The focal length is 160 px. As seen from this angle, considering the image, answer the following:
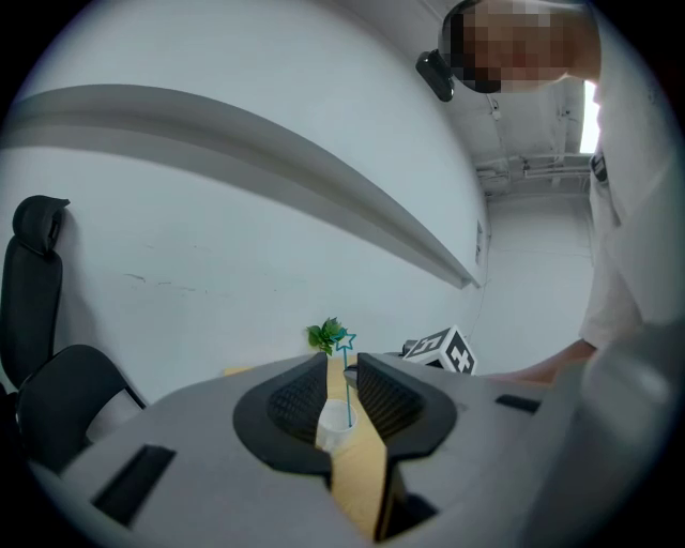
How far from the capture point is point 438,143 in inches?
37.72

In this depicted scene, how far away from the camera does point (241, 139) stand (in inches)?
15.58

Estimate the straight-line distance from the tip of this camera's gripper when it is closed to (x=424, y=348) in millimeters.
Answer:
119

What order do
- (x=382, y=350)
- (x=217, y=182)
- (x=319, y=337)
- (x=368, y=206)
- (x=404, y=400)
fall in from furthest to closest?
(x=382, y=350), (x=368, y=206), (x=319, y=337), (x=217, y=182), (x=404, y=400)

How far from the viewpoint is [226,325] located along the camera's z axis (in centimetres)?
45.9

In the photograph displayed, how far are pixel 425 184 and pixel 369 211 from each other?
0.398 m

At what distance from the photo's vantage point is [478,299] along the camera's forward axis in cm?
214.1

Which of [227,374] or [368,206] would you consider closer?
[227,374]

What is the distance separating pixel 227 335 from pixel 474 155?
3258 mm

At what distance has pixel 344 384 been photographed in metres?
0.544

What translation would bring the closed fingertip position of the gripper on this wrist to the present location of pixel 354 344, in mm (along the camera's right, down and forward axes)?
(54, 316, 693)

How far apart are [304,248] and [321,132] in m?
0.409

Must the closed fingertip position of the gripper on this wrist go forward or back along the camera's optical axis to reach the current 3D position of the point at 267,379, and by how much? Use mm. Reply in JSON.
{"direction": "back", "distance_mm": 40}

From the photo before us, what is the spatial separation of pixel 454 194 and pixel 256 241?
149.9 cm

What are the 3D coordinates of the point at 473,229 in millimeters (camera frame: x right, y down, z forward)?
(1554, -525, 1581)

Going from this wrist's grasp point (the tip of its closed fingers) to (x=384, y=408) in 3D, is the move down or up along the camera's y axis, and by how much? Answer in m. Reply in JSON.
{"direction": "down", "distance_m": 0.025}

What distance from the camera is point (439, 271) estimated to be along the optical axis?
1356 mm

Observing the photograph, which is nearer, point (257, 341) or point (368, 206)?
point (257, 341)

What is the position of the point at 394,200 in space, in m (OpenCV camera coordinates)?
(0.221, -0.314, 0.642)

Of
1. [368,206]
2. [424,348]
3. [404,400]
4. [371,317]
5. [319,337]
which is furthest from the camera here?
[371,317]

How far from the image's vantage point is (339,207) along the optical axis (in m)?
0.675

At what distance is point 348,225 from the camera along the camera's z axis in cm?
71.2

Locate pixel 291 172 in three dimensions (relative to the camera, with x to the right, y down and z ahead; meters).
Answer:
(-0.193, -0.380, 0.536)

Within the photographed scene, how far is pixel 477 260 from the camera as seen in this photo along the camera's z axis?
5.956 ft

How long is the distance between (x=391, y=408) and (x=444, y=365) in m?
0.105

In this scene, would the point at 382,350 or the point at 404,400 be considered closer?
the point at 404,400

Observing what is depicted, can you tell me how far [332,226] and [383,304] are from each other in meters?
0.531
